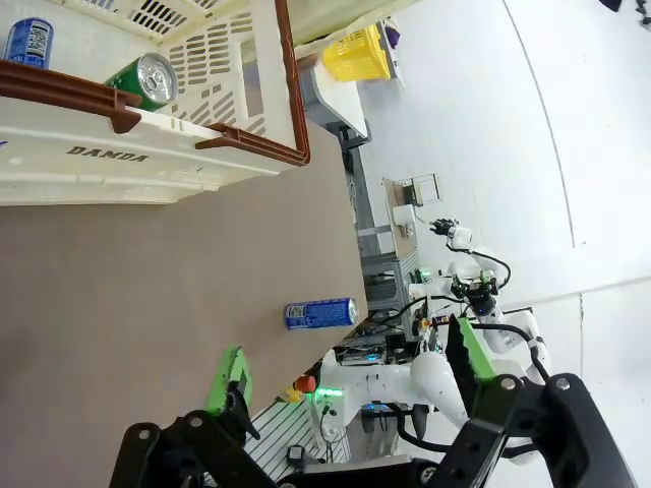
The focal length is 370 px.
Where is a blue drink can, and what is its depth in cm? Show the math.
Location: (320, 314)
Edges: (284, 317), (357, 310)
Size in pixels = √((357 - 284)² + (317 - 310)²) = 73 px
Real size ≈ 13.9 cm
Depth = focal length · real size / size in pixels = 370 · 13.9 / 73 = 70.5 cm
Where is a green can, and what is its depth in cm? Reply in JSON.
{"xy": [148, 80], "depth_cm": 25.1}
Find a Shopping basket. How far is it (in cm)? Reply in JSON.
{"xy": [194, 153], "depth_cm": 25.6}
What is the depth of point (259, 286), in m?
0.62
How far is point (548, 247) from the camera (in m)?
3.74
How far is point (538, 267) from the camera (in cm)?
380.9
